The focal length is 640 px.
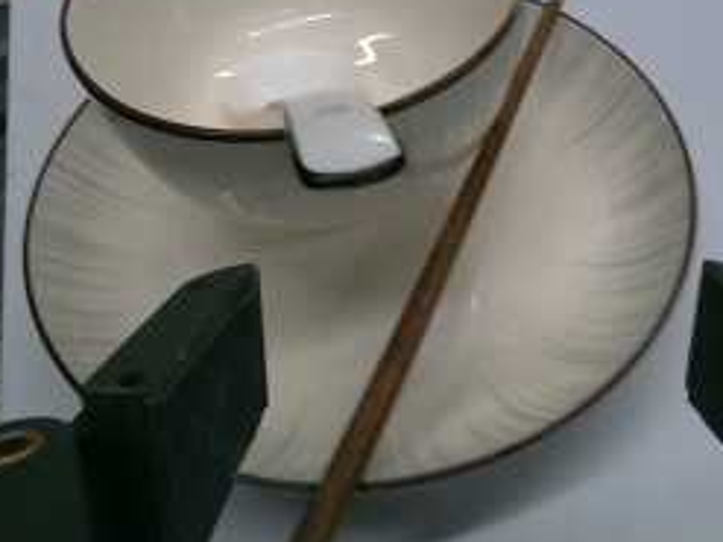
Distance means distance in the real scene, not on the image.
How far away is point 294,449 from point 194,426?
0.080 meters

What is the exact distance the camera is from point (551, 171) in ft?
0.648

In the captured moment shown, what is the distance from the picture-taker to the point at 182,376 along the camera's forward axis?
0.070m

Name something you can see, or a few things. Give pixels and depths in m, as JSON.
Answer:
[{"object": "white spoon", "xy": [341, 142], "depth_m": 0.105}, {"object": "chopstick", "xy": [422, 303], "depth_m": 0.144}, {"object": "plate", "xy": [583, 253], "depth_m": 0.179}, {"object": "bowl", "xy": [156, 16], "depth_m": 0.183}]

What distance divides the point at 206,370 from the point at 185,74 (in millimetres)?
137

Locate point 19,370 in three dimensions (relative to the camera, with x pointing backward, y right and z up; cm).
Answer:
(-19.0, -9.7, -2.9)

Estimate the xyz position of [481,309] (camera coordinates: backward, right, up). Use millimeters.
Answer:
(-175, 34, -11)

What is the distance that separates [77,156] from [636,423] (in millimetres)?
176

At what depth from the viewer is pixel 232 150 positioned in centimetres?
13.1

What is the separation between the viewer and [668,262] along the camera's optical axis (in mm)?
153

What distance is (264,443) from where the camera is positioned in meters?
0.152

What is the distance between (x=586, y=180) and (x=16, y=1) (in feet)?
0.861

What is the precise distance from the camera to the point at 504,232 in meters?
0.188

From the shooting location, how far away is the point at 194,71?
19.2 centimetres

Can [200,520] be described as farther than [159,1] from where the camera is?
No

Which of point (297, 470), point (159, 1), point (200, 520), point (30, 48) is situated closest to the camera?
point (200, 520)

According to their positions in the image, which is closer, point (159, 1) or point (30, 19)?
point (159, 1)

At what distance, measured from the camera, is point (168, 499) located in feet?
0.221
